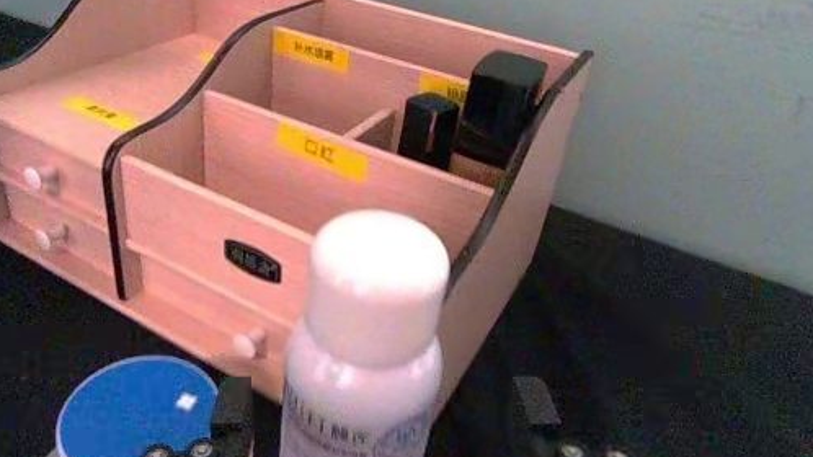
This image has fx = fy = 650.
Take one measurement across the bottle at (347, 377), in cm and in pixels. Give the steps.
Real span ≈ 4.2 cm
Opposite edges: (284, 373), (440, 384)
Span in the image = √((440 - 284)² + (384 - 373)²) = 156 px
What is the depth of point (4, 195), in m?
0.37
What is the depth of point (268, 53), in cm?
36.8
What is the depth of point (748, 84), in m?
0.39
